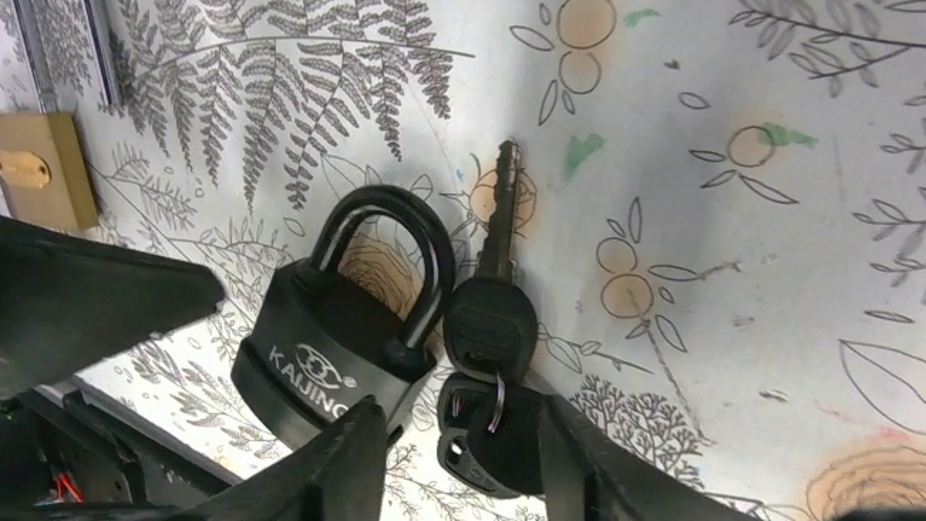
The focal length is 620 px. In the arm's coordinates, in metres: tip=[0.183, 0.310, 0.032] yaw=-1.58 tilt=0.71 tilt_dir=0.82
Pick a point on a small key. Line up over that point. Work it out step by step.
Small key: pixel (491, 328)
Spot straight below the gripper: (501, 378)
Offset right in the image ~ -0.004 m
Offset up in the image ~ 0.013 m
Image right, in the arm's axes = (cos(yaw), sin(yaw)) = (cos(-1.58), sin(-1.58)) = (-0.009, -1.000)
Image up, in the arm's axes = (-sin(yaw), cos(yaw)) = (1.000, -0.009)
Move = offset right * image right + offset up * image up = -0.004 * (-0.009, -1.000) + 0.013 * (1.000, -0.009) = (0.013, 0.004) m
Target = tip + move = (0.183, 0.310) + (0.013, 0.004) = (0.196, 0.314) m
Length of the move = sqrt(0.013**2 + 0.004**2) = 0.014 m
Lined up to begin with (within 0.02 m)? 0.014 < 0.02, so yes
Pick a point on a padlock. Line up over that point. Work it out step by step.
Padlock: pixel (332, 352)
Spot straight below the gripper: (501, 378)
Offset right in the image ~ -0.043 m
Offset up in the image ~ 0.004 m
Image right, in the arm's axes = (cos(yaw), sin(yaw)) = (cos(-1.58), sin(-1.58)) = (-0.009, -1.000)
Image up, in the arm's axes = (-sin(yaw), cos(yaw)) = (1.000, -0.009)
Move = offset right * image right + offset up * image up = -0.043 * (-0.009, -1.000) + 0.004 * (1.000, -0.009) = (0.004, 0.043) m
Target = tip + move = (0.183, 0.310) + (0.004, 0.043) = (0.187, 0.353) m
Length of the move = sqrt(0.004**2 + 0.043**2) = 0.043 m
Lined up to begin with (within 0.02 m)? 0.043 >= 0.02, so no
